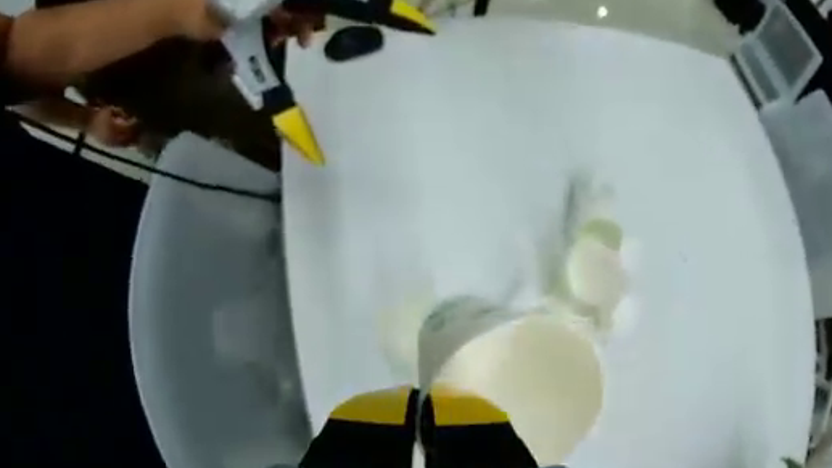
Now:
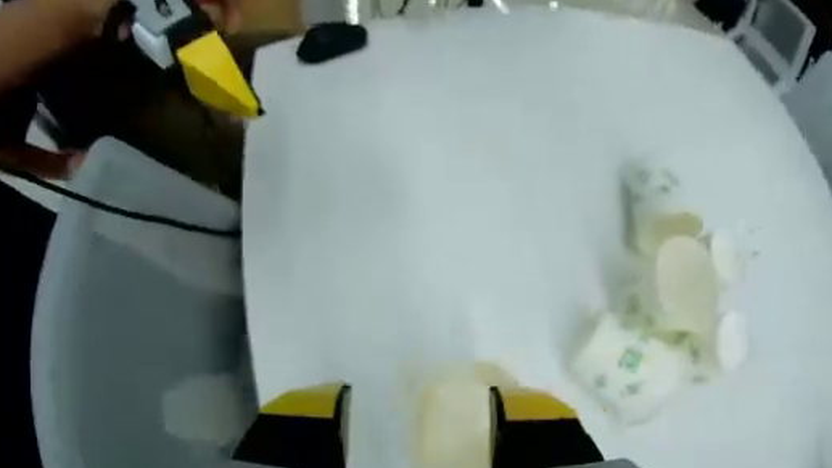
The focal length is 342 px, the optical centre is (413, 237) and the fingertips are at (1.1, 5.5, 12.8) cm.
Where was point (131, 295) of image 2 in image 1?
[200, 243]
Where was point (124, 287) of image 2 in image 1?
[196, 237]
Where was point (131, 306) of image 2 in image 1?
[200, 251]
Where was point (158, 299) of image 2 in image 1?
[218, 245]
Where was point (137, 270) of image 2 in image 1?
[205, 225]
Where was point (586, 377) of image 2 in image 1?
[512, 325]
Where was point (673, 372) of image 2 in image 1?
[580, 335]
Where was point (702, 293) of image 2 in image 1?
[605, 281]
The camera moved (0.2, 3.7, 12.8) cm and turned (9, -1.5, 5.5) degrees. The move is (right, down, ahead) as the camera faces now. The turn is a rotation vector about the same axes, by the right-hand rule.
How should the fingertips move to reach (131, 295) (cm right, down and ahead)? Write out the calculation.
In image 1: (200, 243)
Lens distortion: too large to triangulate
Depth by eye ≈ 19.8 cm
Right of the camera ≈ -22.2 cm
Down from the camera ≈ 4.5 cm
Offset = (right, down, depth) - fingertips = (-22.2, 4.5, 19.8) - (1.1, 5.5, 12.8) = (-23.3, -1.0, 7.0) cm
Between the fingers? no
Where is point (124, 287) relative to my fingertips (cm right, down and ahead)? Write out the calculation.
In image 1: (196, 237)
Lens distortion: too large to triangulate
Depth by eye ≈ 19.4 cm
Right of the camera ≈ -22.5 cm
Down from the camera ≈ 3.9 cm
Offset = (right, down, depth) - fingertips = (-22.5, 3.9, 19.4) - (1.1, 5.5, 12.8) = (-23.6, -1.6, 6.6) cm
Between the fingers? no
